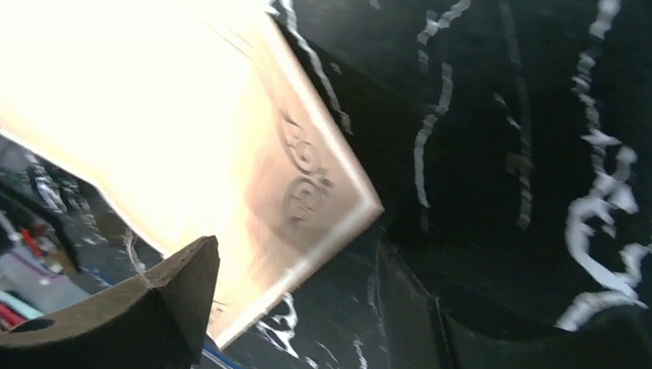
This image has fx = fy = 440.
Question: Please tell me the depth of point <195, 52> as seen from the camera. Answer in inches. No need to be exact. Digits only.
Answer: 6

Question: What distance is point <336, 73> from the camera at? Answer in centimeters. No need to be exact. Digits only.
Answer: 13

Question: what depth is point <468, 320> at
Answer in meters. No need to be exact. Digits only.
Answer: 0.07

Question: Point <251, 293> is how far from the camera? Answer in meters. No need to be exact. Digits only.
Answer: 0.21

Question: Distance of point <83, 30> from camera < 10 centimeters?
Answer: no

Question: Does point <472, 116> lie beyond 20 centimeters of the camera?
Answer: no

